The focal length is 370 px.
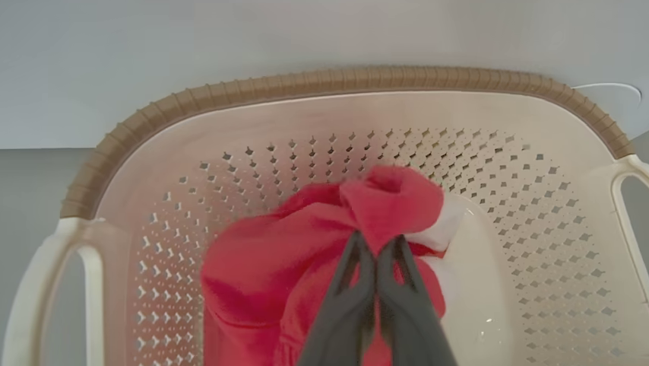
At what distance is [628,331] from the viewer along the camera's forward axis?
18.2cm

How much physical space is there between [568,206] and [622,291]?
5.8 cm

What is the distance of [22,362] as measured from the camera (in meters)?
0.134

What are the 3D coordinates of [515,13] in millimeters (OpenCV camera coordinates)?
(94, -84, 168)

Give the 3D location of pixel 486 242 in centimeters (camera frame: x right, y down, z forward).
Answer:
(13.1, 4.9, 28.9)

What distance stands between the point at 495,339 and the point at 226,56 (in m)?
0.264

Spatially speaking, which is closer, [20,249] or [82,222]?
[82,222]

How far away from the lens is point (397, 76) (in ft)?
0.652

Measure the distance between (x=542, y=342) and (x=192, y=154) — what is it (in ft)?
0.831

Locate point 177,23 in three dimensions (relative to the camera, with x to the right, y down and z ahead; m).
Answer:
(-0.063, -0.069, 0.170)

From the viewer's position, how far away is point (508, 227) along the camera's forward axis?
0.273m

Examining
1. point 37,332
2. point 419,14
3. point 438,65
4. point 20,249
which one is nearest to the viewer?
point 37,332

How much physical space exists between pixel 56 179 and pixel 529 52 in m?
0.328

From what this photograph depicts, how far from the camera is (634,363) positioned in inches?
6.90

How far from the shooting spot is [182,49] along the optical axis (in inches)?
7.37

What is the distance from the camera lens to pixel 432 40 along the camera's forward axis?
0.188 meters

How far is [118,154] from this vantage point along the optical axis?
0.580 ft

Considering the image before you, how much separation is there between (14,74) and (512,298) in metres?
0.335

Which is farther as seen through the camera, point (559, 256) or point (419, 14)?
point (559, 256)

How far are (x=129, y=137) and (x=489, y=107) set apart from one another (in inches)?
7.62

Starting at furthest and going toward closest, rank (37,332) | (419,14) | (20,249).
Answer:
(20,249) > (419,14) > (37,332)

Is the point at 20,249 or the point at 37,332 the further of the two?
the point at 20,249

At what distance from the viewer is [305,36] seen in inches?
7.13
